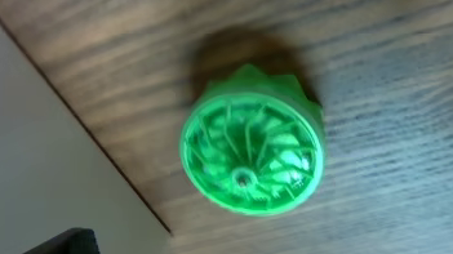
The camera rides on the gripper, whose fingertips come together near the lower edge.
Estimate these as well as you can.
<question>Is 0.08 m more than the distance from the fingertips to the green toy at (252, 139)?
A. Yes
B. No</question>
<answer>A. Yes</answer>
